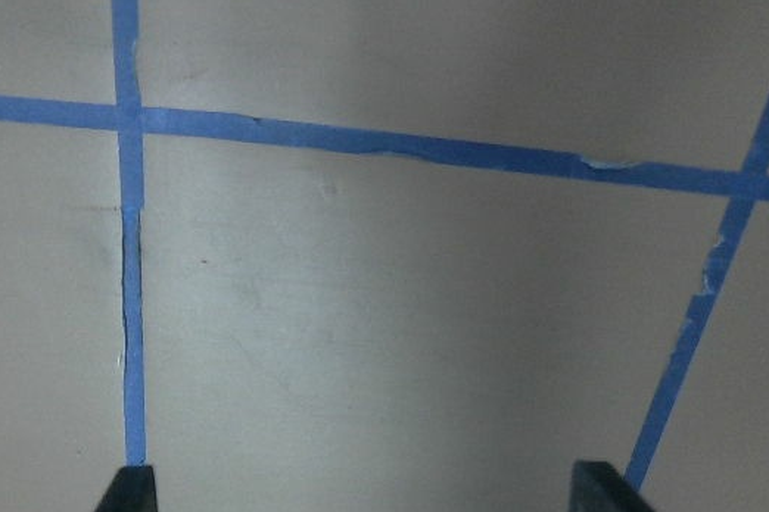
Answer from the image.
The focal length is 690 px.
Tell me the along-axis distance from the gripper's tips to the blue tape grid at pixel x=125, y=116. ~0.131m.
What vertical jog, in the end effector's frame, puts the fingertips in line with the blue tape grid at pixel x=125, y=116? Up by 0.090m.
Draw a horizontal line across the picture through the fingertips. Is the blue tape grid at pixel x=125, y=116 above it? Yes.
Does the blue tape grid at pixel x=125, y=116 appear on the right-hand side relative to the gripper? No.
